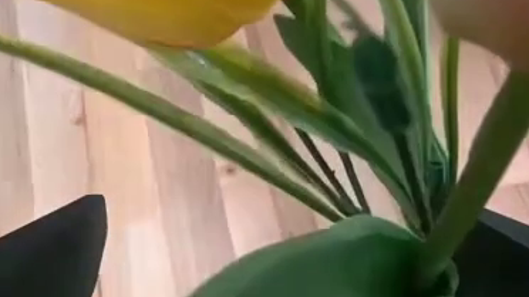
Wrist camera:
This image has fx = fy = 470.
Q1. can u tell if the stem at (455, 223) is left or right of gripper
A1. Right

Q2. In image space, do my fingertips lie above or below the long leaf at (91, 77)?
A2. Below

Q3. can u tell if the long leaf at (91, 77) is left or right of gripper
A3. Left

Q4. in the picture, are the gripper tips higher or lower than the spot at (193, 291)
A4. Higher

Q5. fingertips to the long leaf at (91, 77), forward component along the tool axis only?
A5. Approximately 25.5 centimetres

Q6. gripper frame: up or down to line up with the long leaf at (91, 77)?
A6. Down

